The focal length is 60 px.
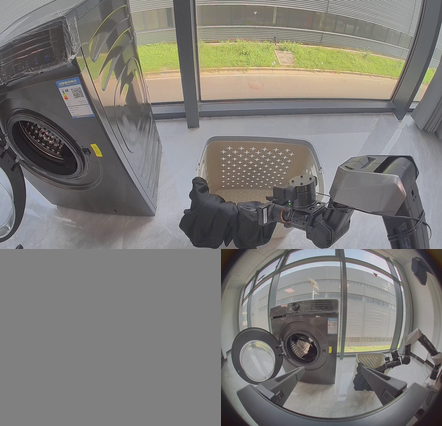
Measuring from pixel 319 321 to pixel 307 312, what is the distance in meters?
0.10

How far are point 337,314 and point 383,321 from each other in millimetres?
1230

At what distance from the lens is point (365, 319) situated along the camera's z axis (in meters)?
0.98

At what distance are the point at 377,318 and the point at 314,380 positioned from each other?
144.2 centimetres

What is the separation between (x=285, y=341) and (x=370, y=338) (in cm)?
137.3

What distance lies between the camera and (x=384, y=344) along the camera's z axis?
1161mm

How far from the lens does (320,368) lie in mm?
503

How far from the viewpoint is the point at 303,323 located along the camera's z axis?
0.40m

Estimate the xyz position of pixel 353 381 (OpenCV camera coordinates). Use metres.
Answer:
(0.189, 0.365, 0.417)

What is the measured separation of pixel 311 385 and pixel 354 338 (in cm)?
99.9

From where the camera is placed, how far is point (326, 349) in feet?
1.49

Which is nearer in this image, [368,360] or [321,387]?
[321,387]

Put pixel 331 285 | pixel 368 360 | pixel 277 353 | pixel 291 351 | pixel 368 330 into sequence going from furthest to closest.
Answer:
pixel 368 330 → pixel 331 285 → pixel 368 360 → pixel 291 351 → pixel 277 353

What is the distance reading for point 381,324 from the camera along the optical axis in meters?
1.01

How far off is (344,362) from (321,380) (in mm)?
560

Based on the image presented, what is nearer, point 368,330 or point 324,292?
point 324,292

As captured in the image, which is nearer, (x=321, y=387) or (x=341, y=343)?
(x=321, y=387)

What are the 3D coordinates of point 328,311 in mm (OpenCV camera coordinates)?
(-18, -166, 362)

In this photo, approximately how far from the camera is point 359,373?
1.367 feet

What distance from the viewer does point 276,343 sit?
15.13 inches

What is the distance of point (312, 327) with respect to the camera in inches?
15.87

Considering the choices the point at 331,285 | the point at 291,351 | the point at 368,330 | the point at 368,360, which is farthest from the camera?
the point at 368,330

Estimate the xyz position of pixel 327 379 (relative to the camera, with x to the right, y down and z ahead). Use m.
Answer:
(-0.038, 0.436, 0.550)
